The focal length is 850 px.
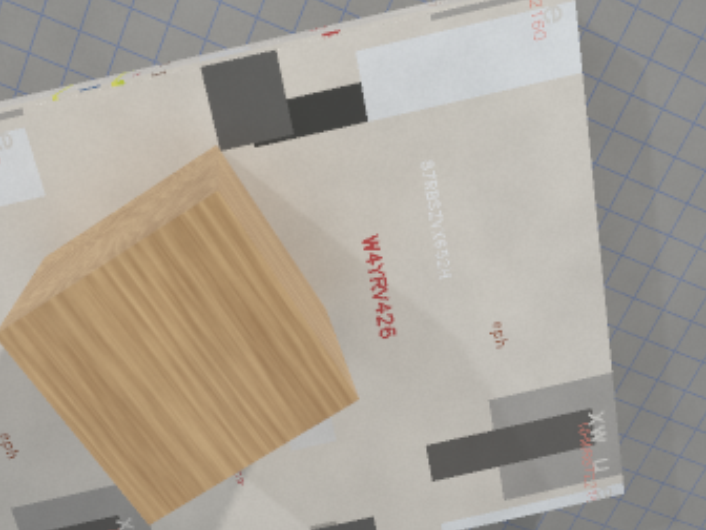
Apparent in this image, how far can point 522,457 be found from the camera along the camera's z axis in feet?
0.742

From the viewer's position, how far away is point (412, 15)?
7.43 inches

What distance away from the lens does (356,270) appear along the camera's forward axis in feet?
0.667

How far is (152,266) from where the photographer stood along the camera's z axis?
0.479 ft

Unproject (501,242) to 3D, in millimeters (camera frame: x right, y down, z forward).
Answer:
(35, -5, 207)

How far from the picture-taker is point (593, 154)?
0.759 ft

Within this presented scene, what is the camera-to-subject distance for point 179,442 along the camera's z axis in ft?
0.515

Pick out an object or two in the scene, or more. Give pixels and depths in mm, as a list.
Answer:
- book (366,200): 199 mm
- block (179,339): 151 mm

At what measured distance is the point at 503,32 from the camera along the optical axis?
19.2 cm

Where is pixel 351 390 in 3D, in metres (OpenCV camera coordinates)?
(0.000, 0.023, 0.159)

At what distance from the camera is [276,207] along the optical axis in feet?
0.642

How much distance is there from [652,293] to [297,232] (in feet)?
0.356
